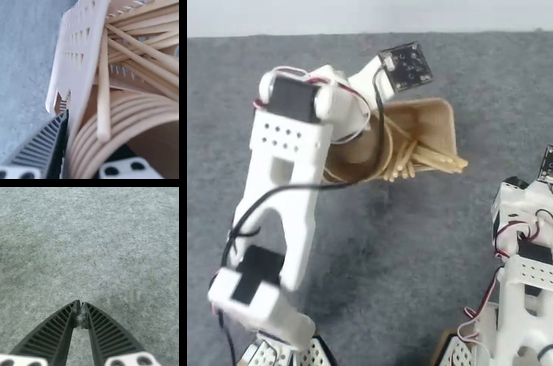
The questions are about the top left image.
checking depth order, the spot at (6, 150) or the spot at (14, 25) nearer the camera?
spot at (14, 25)
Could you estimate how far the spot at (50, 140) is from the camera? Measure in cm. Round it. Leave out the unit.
10
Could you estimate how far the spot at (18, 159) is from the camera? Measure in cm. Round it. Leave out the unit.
8
